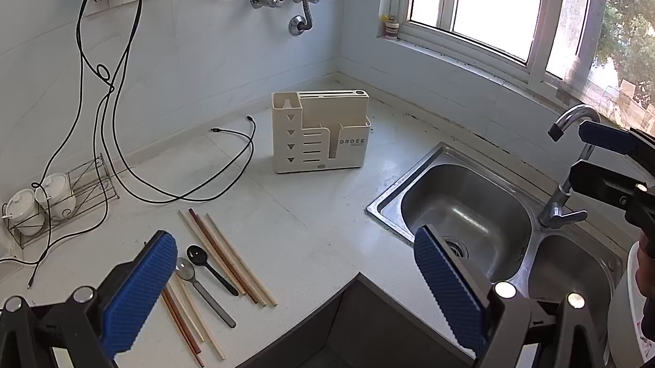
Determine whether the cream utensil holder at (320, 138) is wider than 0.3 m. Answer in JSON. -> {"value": false}
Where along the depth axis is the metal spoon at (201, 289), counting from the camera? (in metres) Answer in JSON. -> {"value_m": 0.427}
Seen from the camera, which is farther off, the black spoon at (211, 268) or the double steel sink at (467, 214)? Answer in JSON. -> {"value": "double steel sink"}
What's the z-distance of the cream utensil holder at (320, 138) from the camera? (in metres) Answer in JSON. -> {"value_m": 0.620}
